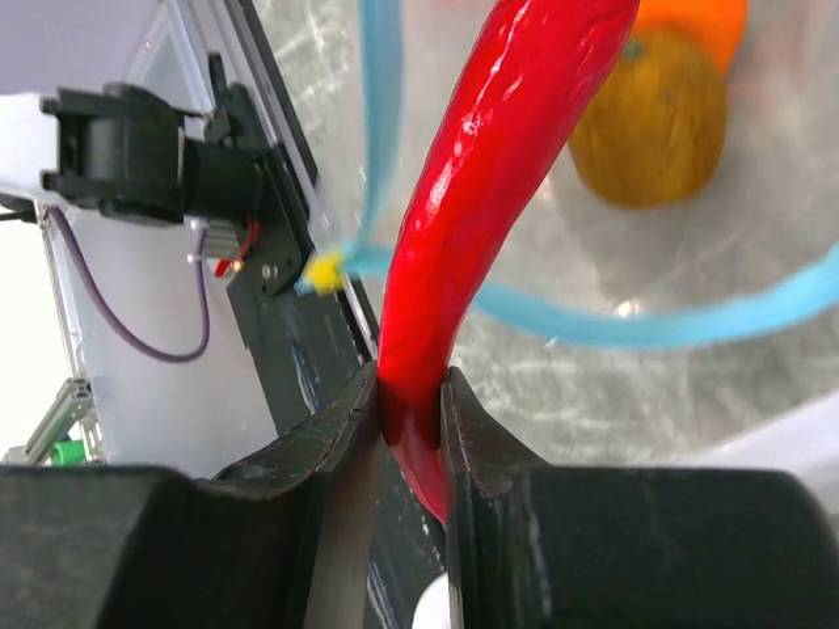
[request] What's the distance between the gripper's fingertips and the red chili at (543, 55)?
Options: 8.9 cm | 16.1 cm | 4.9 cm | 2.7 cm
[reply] 8.9 cm
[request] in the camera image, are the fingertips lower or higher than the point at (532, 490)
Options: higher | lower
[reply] higher
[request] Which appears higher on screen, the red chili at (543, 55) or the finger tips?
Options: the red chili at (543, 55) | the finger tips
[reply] the red chili at (543, 55)
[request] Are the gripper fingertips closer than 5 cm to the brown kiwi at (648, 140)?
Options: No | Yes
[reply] No
